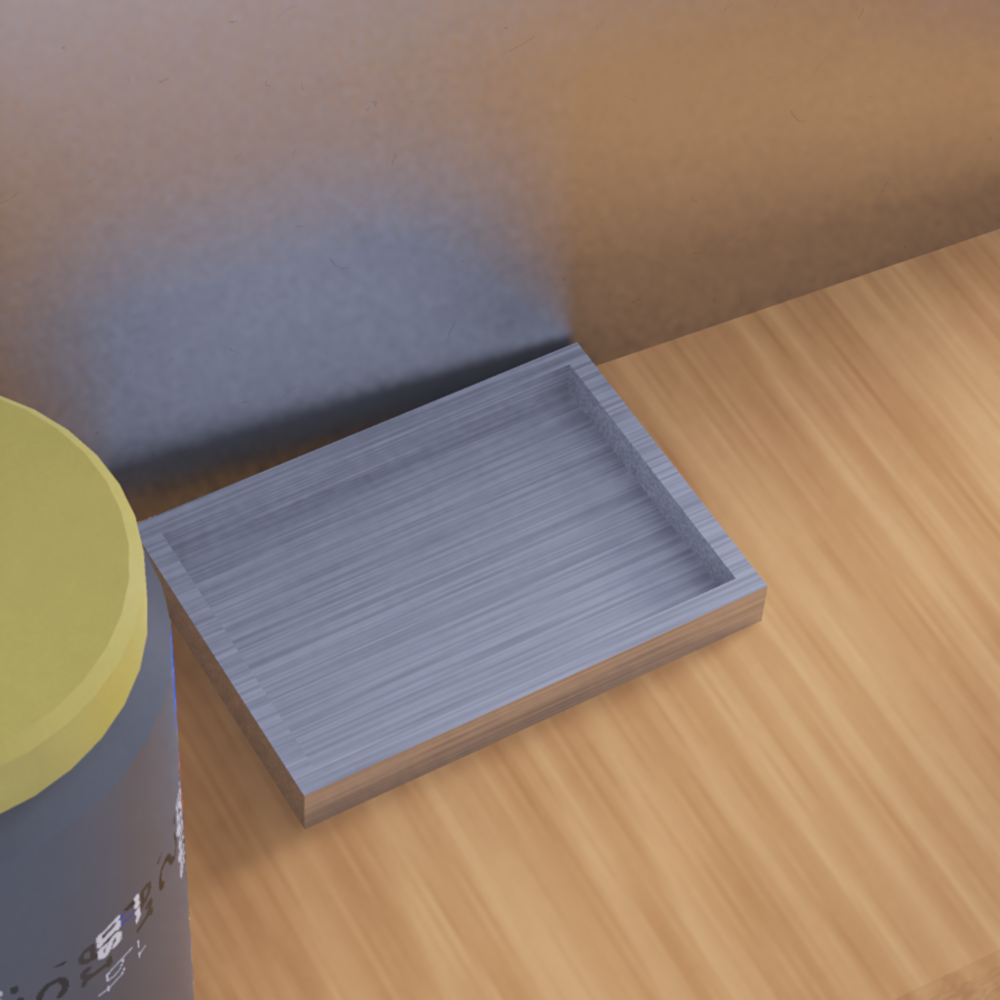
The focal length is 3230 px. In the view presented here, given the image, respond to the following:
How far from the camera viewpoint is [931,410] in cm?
66.4

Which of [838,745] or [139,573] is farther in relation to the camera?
[838,745]

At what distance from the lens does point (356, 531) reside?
0.63 meters

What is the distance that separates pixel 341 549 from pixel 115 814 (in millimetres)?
165

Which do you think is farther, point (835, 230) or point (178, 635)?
point (835, 230)

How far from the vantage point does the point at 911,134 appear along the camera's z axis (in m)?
0.66

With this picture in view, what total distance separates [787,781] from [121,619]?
0.602ft

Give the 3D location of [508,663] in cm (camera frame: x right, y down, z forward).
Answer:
(0.2, 3.1, 61.5)

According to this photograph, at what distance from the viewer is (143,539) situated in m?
0.62

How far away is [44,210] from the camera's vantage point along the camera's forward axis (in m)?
0.56

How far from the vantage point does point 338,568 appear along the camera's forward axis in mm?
628

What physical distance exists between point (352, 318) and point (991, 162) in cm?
14.8

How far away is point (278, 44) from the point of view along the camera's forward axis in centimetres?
55.7

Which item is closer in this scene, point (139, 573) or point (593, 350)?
point (139, 573)

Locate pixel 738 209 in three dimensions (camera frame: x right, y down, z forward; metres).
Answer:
(0.048, -0.058, 0.650)

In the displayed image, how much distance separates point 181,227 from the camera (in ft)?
1.90

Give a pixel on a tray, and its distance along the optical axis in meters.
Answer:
[446,581], 0.627 meters

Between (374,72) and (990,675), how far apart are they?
167 mm
